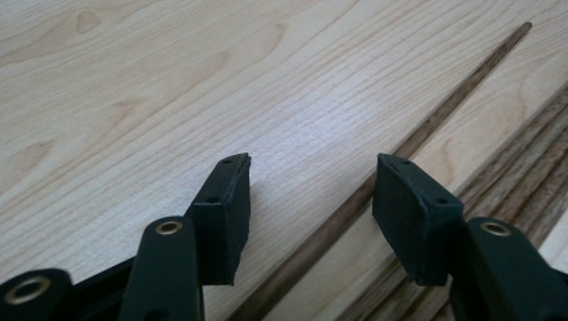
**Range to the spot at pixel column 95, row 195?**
The estimated depth of the spot at pixel column 95, row 195 from the camera is 109 millimeters.

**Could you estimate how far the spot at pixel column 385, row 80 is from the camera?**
Along the camera's viewing axis, the spot at pixel column 385, row 80 is 136 millimeters out.

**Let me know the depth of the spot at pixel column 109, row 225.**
Along the camera's viewing axis, the spot at pixel column 109, row 225 is 104 millimeters out.

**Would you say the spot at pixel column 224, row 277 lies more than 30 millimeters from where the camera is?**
yes

